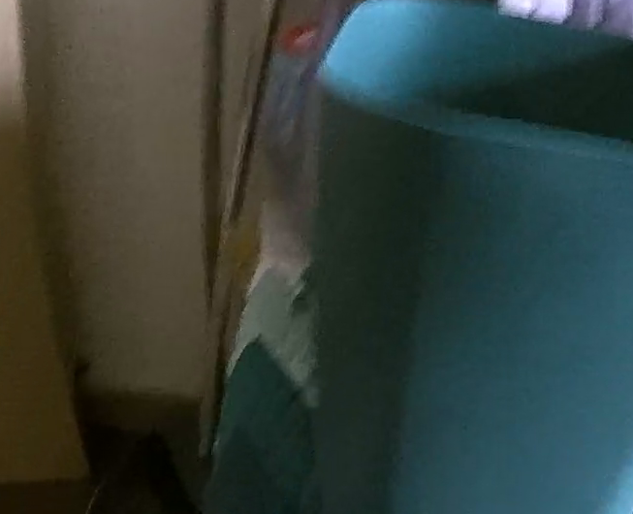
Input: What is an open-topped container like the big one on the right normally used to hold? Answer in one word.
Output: Trash
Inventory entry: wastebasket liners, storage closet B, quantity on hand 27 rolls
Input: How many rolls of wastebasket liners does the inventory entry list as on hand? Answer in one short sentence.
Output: The entry lists 27 rolls on hand.
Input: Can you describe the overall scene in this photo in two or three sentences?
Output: A large, smooth teal container with a rounded rim fills the right side of a dim, slightly blurry view. Crumpled-looking pale and dark green material and something with a red spot are squeezed in beside it, and beige upright surfaces stand on the left.
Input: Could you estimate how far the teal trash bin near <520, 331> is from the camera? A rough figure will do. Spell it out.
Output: Twenty-nine centimetres.
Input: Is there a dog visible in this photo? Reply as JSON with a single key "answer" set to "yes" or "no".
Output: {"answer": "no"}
